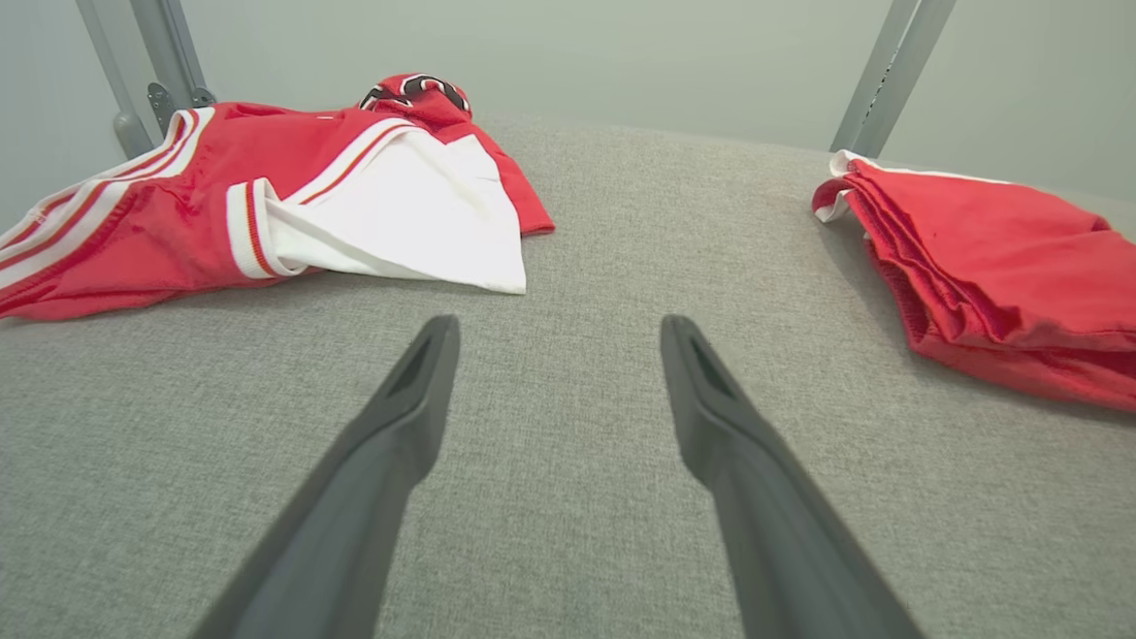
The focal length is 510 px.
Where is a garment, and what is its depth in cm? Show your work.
Position in the image: (417, 215)
Opposite edges: (27, 215), (530, 187)
Size in pixels = √((530 − 27)² + (215 − 187)²) = 504 px
Actual size ≈ 27.7 cm
Distance from the camera = focal length × actual size ÷ size in pixels = 510 × 27.7 ÷ 504 = 28.0 cm
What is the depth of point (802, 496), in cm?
6.6
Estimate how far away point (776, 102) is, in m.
0.709
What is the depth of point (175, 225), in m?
0.217
